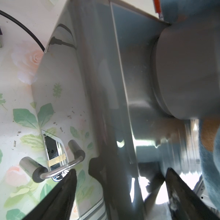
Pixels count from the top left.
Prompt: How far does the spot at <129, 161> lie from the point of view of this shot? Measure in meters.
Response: About 0.080 m

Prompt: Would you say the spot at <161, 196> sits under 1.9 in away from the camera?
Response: No

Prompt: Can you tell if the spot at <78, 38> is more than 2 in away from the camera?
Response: Yes

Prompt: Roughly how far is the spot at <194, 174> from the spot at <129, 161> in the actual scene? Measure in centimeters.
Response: About 8.9 cm

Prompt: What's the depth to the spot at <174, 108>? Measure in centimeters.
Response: About 8.6 cm

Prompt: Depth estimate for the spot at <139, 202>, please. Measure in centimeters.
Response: About 8.2 cm

